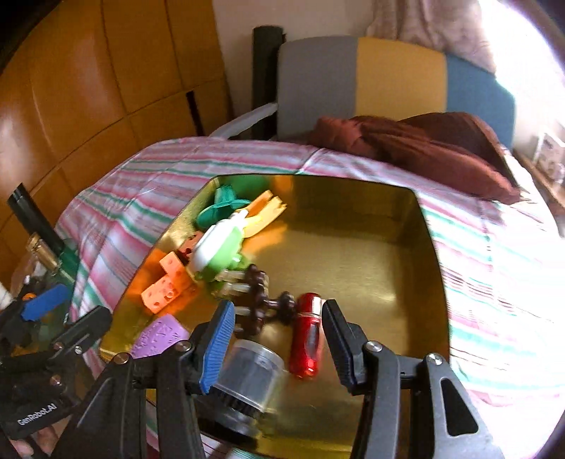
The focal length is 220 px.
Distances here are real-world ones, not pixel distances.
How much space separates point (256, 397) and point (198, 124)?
1.323 meters

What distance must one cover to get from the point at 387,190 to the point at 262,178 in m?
0.162

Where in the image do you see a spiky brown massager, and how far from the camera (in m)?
(256, 293), 0.157 m

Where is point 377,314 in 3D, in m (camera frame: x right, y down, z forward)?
(0.096, 0.065, 0.186)

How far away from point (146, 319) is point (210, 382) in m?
0.177

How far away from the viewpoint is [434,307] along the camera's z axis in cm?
14.4

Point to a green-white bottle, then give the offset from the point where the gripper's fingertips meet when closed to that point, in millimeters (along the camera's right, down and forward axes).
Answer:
[221,249], offset (-52, -34, 61)

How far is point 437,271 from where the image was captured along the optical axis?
150 millimetres

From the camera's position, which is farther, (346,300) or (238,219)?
(238,219)

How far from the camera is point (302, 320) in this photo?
0.548 feet

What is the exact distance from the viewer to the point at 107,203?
0.435 metres

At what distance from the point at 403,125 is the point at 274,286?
560 millimetres

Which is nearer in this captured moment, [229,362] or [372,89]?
[229,362]

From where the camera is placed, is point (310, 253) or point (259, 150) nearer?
point (310, 253)

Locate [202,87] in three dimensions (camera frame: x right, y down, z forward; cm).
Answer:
(-44.1, -93.3, 96.3)

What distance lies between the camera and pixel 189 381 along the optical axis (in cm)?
5.9

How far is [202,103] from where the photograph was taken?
1015 millimetres

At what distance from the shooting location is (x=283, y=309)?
0.588 ft

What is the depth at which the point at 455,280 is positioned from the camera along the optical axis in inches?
7.54
